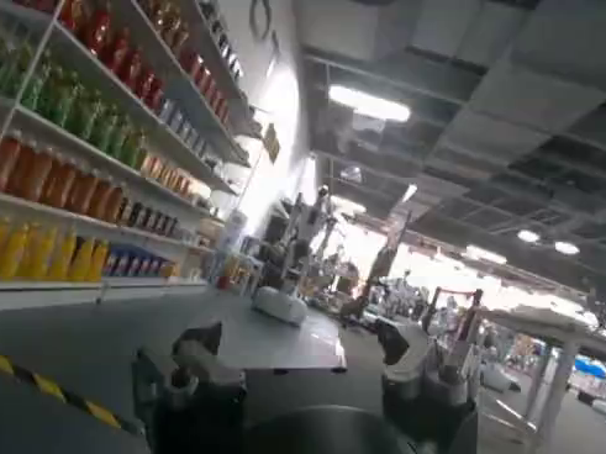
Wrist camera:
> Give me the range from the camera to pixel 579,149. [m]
Around 4.99 metres.
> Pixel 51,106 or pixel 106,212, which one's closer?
Pixel 51,106.
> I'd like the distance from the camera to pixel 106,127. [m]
Around 1.83 metres.
